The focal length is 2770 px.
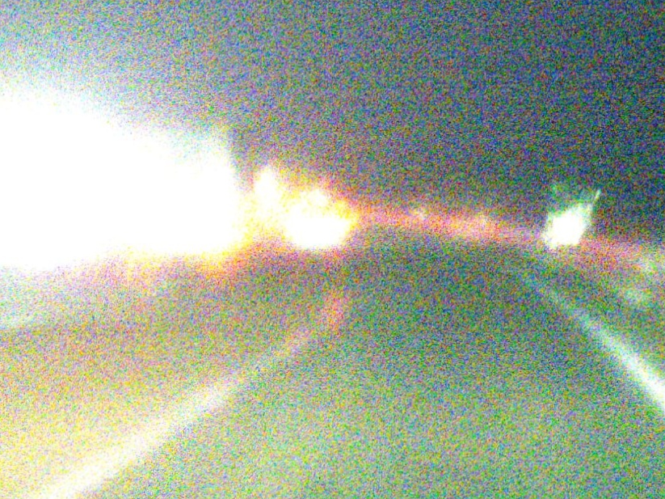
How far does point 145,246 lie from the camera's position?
78777mm

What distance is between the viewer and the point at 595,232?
66.1m

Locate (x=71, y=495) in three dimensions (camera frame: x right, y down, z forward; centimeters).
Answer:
(-134, 125, 1423)

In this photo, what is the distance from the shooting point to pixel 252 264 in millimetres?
78675

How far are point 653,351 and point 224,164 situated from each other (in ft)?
164

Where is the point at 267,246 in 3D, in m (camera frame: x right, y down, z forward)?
(-1.83, -0.08, 78.64)

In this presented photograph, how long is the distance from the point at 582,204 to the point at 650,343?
3471cm

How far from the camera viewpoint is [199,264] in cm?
7876

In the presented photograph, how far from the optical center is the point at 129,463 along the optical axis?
1610 centimetres

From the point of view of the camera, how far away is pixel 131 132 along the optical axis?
78.5 m

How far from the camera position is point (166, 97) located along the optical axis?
78.4 metres

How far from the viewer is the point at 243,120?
78423mm

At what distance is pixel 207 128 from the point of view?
78453 mm

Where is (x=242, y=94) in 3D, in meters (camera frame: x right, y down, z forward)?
(-2.57, -4.36, 78.39)

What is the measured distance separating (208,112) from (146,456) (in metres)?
62.3
